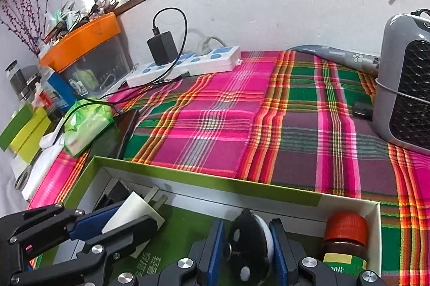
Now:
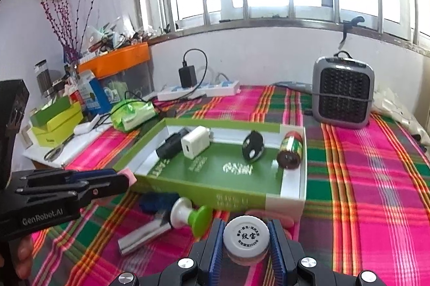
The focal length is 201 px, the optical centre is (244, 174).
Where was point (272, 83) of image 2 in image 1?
[291, 47]
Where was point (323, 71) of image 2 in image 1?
[409, 47]
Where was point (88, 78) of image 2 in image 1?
[47, 75]
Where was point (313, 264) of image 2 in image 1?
on the gripper
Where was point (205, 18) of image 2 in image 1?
out of view
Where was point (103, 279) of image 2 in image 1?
out of view
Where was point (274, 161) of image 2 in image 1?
out of view
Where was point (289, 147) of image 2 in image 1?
out of view
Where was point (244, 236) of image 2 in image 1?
moved
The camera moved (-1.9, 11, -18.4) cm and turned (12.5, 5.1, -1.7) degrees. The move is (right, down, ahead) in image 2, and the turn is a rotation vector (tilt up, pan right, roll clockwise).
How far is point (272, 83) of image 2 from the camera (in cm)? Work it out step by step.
Match in image 1: (291, 47)
Lens distortion: too large to triangulate
Depth ≈ 59.4 cm
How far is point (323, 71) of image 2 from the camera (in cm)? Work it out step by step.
Match in image 1: (409, 47)
Lens distortion: too large to triangulate
Depth ≈ 29.8 cm
